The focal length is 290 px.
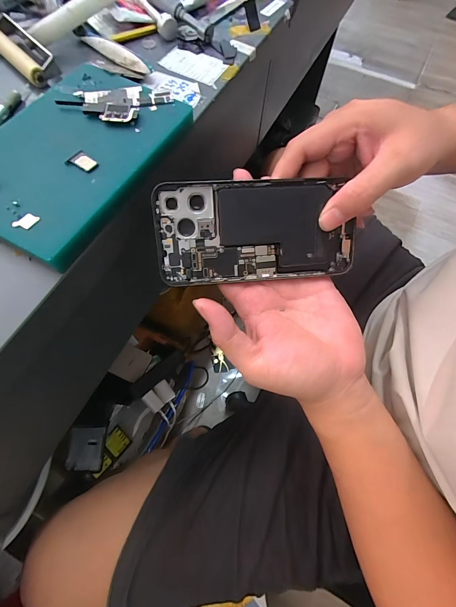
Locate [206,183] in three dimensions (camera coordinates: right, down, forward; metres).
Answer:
(-0.016, -0.089, 0.214)

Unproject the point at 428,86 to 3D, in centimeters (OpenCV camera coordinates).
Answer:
(100.8, -109.0, 145.7)

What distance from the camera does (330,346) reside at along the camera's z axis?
0.227 meters

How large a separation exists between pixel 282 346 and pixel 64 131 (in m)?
0.229

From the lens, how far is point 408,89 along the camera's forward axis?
1461 mm

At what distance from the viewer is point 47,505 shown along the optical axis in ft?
1.917

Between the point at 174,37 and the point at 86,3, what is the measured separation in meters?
0.082

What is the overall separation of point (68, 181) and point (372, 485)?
0.317 meters

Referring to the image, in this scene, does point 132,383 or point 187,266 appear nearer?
point 187,266

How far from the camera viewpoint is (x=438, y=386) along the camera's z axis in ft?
0.787

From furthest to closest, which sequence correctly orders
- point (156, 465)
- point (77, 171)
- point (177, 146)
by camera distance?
point (156, 465)
point (177, 146)
point (77, 171)

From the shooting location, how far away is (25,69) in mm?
251

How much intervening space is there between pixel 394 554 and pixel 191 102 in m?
0.407

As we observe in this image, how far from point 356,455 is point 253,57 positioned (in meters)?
0.383

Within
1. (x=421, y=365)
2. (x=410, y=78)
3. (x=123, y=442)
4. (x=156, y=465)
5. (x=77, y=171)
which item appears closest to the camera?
(x=77, y=171)

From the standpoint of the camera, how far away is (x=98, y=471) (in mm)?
563

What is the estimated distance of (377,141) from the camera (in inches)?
8.45

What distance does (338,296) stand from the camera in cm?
24.4

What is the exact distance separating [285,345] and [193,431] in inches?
25.32

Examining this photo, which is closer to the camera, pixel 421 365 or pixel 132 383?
pixel 421 365

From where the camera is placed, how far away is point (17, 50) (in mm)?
253

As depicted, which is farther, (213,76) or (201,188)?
(213,76)

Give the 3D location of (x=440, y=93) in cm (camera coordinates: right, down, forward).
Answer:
(104.8, -103.8, 143.1)
